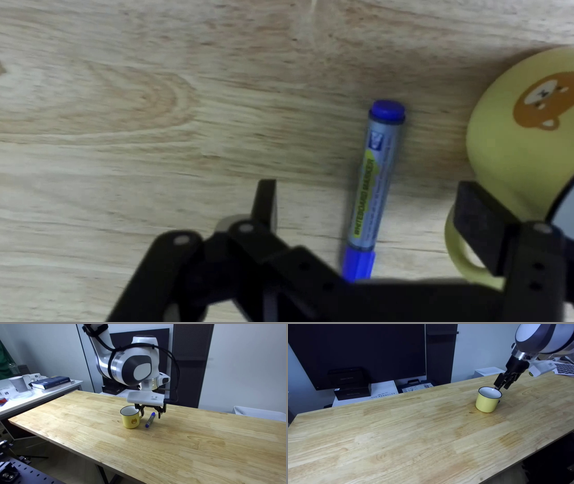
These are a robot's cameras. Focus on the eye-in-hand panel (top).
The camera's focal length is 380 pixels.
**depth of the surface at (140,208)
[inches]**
Roughly 9.3 inches.

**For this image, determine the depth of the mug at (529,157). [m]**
Roughly 0.146 meters.

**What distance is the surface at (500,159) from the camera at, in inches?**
Roughly 6.6 inches.

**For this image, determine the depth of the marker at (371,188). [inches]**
Roughly 8.4 inches.

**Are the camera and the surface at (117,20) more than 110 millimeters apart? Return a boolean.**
True

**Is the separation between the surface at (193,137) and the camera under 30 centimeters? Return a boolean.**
True

